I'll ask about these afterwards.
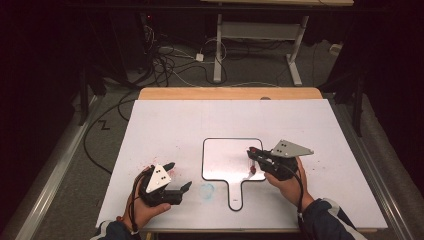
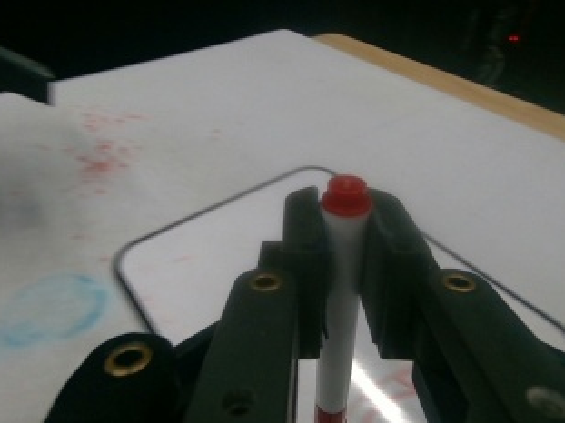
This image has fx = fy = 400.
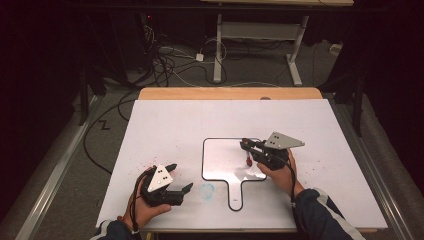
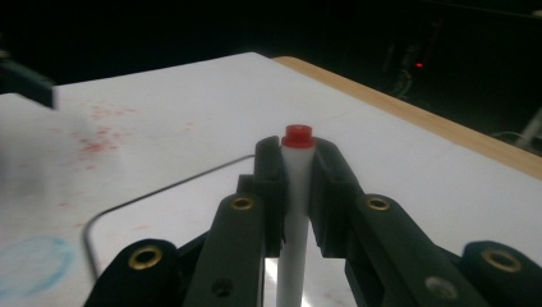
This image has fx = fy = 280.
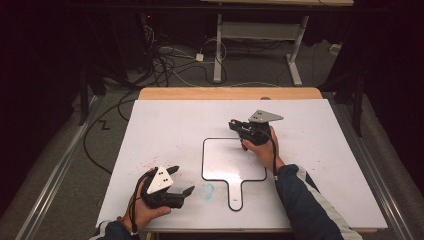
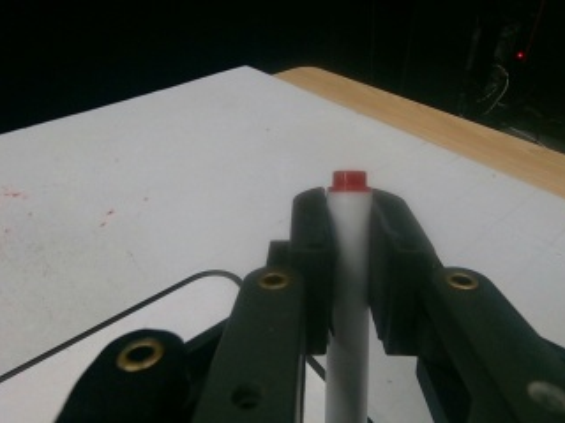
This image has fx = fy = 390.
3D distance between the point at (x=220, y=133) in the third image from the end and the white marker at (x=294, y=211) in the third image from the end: 0.23 m
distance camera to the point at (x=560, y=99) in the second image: 1.54 m
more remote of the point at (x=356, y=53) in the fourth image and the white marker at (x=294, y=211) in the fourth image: The point at (x=356, y=53) in the fourth image
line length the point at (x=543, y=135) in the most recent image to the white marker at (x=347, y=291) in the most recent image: 1.86 m
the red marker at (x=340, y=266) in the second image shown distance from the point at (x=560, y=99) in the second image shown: 1.90 m
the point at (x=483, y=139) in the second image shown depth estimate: 0.34 m
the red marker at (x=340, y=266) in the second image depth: 0.09 m
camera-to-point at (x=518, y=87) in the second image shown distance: 1.69 m
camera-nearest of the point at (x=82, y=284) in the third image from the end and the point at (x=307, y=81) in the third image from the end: The point at (x=82, y=284) in the third image from the end
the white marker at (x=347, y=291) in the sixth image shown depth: 0.09 m
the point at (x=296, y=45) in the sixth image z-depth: 1.12 m
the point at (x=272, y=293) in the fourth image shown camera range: 0.16 m
